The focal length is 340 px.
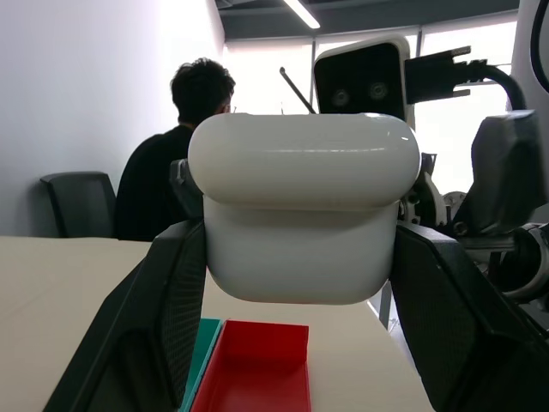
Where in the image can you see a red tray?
(253, 369)

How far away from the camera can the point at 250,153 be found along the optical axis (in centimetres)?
7.5

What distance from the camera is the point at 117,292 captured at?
0.216 feet

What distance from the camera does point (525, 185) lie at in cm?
11.1

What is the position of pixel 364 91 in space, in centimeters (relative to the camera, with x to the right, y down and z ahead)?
(4.3, -5.6, 16.2)

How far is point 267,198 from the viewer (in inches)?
3.09

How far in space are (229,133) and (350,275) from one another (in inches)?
1.83

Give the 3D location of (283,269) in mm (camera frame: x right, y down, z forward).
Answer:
(2, 16, 87)

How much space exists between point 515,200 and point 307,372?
25.1 centimetres

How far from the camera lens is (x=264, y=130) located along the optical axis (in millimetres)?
77

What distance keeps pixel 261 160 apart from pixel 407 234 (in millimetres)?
41

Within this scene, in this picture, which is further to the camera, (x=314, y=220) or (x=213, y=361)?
(x=213, y=361)

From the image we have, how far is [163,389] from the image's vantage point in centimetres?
6.5

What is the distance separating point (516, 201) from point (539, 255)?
13.2 centimetres

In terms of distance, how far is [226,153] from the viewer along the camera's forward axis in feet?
0.249

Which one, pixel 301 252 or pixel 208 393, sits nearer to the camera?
pixel 301 252

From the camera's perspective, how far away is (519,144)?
10.8 cm

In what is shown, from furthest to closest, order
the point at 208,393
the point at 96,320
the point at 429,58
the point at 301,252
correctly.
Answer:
the point at 208,393, the point at 429,58, the point at 301,252, the point at 96,320
